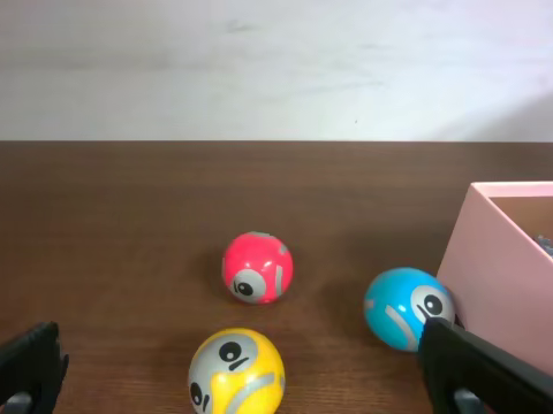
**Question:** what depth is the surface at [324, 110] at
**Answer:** That's 59.8 cm.

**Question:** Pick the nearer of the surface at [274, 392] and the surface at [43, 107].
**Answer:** Looks like the surface at [274, 392].

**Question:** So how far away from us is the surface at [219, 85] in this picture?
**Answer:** It's 57.0 cm away.

